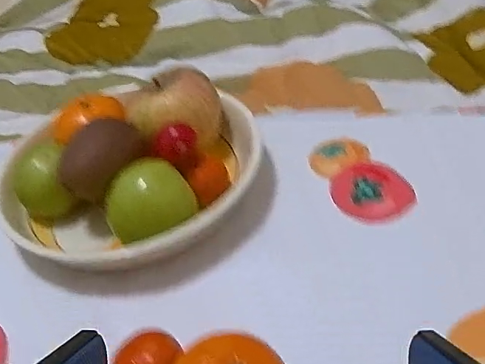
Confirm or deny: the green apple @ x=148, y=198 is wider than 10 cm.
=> no
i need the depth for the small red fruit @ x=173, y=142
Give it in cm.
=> ~34.5 cm
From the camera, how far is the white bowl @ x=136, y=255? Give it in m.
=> ~0.314 m
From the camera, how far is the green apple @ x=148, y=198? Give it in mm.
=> ~325 mm
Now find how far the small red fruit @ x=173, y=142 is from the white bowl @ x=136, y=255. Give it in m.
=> ~0.078 m
